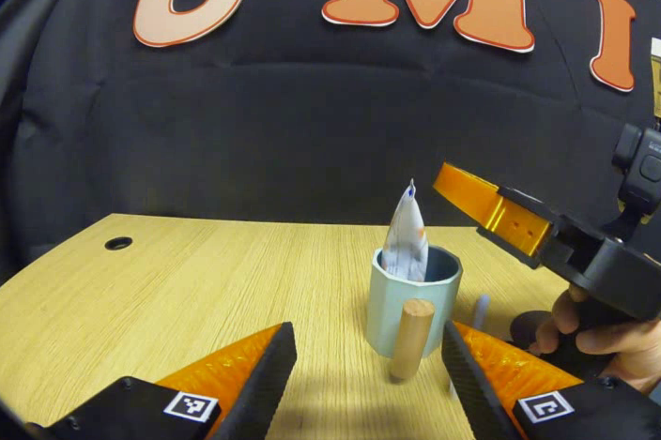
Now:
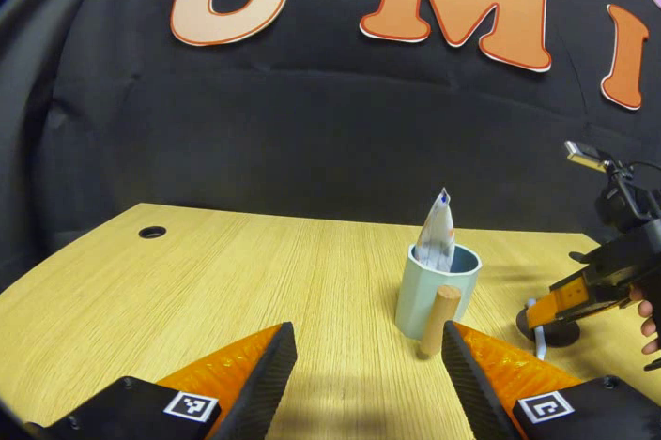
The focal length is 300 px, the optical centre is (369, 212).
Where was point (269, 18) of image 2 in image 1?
[227, 12]
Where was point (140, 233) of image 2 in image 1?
[106, 244]
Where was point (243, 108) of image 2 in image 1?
[205, 108]
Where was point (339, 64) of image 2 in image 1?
[302, 54]
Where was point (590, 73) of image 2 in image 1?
[577, 53]
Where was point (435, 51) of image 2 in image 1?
[406, 34]
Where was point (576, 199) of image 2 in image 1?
[568, 188]
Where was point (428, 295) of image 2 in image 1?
[396, 311]
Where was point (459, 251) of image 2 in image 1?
[436, 254]
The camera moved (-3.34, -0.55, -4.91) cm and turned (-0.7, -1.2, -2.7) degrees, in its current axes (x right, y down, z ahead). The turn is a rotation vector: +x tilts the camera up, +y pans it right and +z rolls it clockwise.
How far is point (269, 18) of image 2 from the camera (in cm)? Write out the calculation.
Same point in image 1: (227, 12)
Lens distortion: too large to triangulate
Depth by eye ≈ 40.8 cm
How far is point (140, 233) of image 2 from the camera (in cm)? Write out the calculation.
Same point in image 1: (106, 244)
Lens distortion: too large to triangulate
Depth by eye ≈ 44.3 cm
